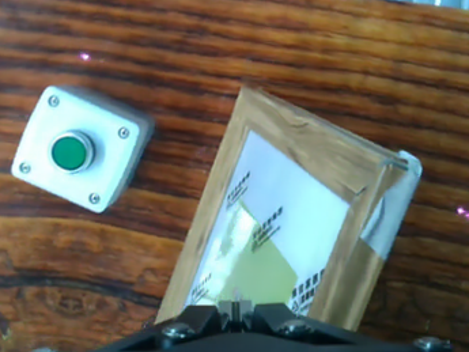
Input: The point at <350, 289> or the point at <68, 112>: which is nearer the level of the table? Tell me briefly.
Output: It's the point at <68, 112>.
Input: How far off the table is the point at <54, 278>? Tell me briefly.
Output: Its height is 0.000 m.
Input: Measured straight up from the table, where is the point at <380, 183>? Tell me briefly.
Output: It's 0.251 m up.
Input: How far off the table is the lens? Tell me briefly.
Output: It's 0.494 m up.
